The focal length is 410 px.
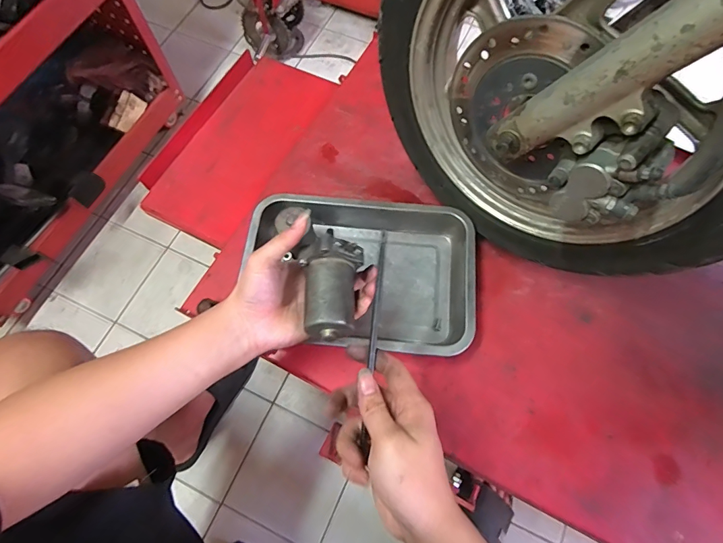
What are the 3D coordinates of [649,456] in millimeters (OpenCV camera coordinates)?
(352, 225, 501)

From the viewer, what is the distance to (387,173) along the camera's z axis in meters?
0.66

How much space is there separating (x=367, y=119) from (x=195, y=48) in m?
0.81

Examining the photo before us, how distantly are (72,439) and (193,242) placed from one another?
0.70 m

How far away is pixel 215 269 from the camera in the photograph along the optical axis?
0.59m

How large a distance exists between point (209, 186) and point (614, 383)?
0.64m

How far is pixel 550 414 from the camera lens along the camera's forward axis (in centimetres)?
51.2

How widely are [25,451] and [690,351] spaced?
73.3cm

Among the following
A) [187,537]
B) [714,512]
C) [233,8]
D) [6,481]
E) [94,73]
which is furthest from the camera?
[233,8]

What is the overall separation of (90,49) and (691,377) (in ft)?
4.18

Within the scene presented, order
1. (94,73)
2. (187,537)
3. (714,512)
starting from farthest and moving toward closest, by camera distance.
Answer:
(94,73)
(714,512)
(187,537)

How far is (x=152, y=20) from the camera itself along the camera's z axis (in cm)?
124.2

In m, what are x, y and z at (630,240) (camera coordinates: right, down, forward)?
(0.283, -0.033, 0.431)

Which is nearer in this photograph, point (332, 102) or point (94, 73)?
point (332, 102)

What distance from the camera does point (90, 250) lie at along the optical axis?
95.4 centimetres

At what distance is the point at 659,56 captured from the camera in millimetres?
261

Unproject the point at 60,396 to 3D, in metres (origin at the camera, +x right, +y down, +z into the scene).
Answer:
(-0.237, 0.098, 0.323)

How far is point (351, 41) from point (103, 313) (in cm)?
98.6

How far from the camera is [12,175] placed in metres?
0.93

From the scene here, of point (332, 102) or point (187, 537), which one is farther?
point (332, 102)

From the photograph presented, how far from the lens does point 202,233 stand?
2.062 ft

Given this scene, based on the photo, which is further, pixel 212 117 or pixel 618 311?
pixel 212 117

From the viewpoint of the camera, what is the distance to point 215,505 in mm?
770
